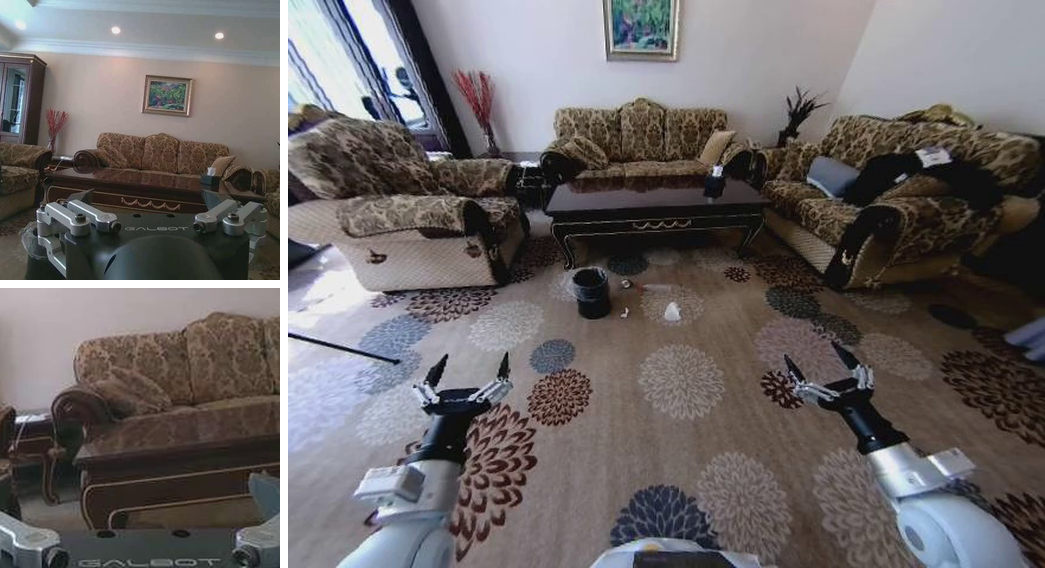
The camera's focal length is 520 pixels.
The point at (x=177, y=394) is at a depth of 3.4 metres.
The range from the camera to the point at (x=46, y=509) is 3.0 metres.
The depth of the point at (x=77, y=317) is 3.7 metres.
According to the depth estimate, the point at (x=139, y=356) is 3.4 metres from the camera.
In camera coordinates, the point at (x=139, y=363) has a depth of 3.4 metres.
